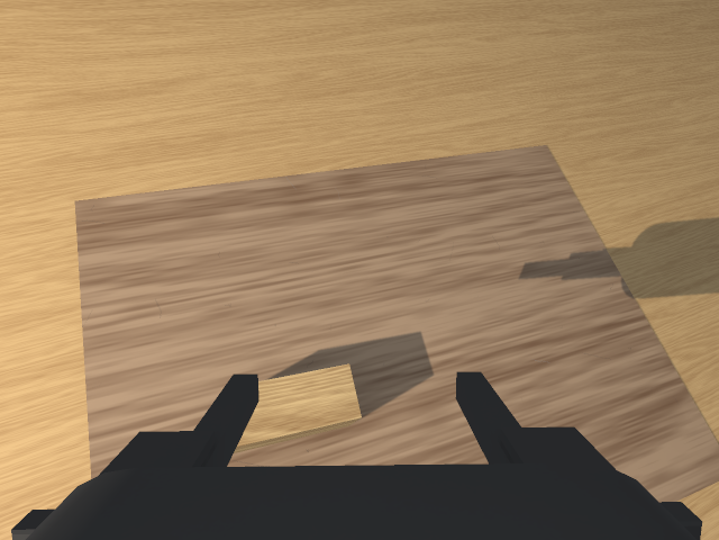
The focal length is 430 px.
Between the block @ (x=301, y=406) and the spot at pixel (x=635, y=248), the one closer to the camera is the block @ (x=301, y=406).
The z-distance from the camera to the spot at pixel (x=26, y=212) is 304 millimetres.
From the viewpoint of this photo, the spot at pixel (x=488, y=92) is 460 millimetres away.
The distance from the spot at pixel (x=635, y=248) to the spot at pixel (x=107, y=494) is 454 millimetres.
As far as I can tell, the spot at pixel (x=90, y=108) is 352 millimetres from the camera.
Of the spot at pixel (x=647, y=438) and the spot at pixel (x=107, y=494), the one sitting further away is the spot at pixel (x=647, y=438).
In the real scene, the block @ (x=301, y=406) and the spot at pixel (x=90, y=108) are separated by 299 millimetres, point to point.
